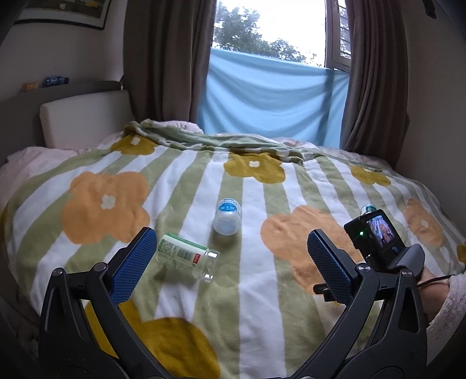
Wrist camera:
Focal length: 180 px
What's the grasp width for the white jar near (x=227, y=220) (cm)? 5.7cm.
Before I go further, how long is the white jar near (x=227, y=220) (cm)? 8.8cm.
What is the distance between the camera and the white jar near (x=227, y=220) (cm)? 38.0cm.
